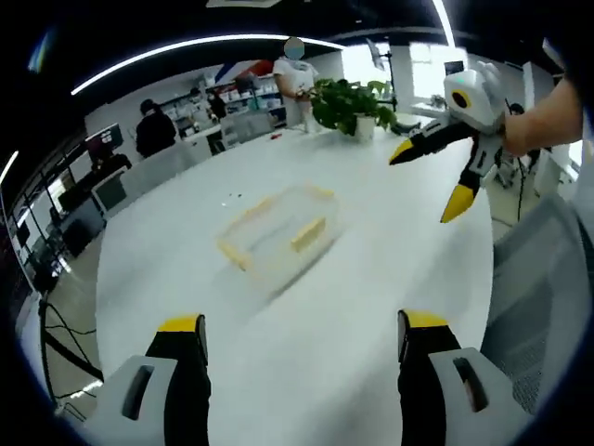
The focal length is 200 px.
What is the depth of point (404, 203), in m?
0.372
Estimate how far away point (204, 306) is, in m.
0.246
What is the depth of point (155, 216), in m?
0.508
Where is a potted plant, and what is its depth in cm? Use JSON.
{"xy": [347, 107], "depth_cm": 64.4}
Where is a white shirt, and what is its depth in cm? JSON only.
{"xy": [300, 73], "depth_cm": 132.2}
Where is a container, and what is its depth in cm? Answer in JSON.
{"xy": [281, 236], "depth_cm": 34.8}
